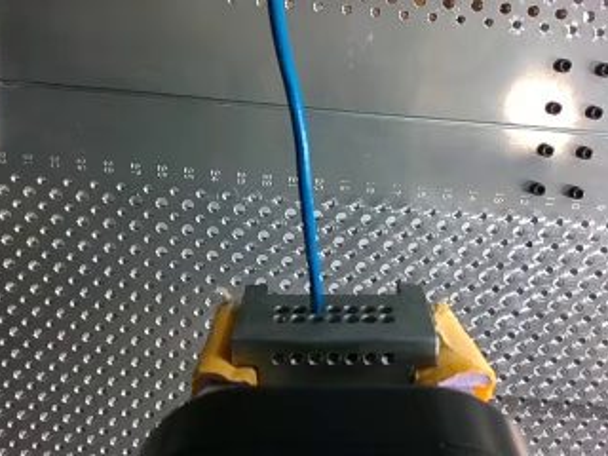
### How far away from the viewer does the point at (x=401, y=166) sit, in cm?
About 43.5 centimeters from the camera.

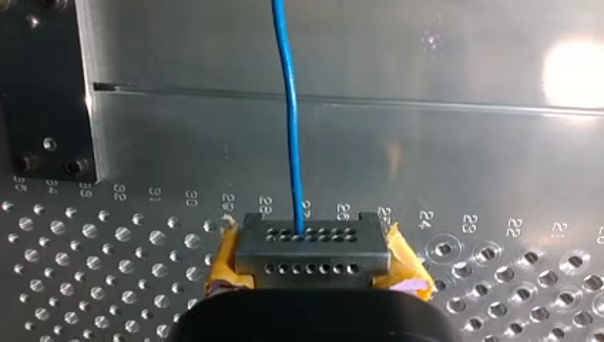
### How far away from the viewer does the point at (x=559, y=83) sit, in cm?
About 18.1 centimeters from the camera.

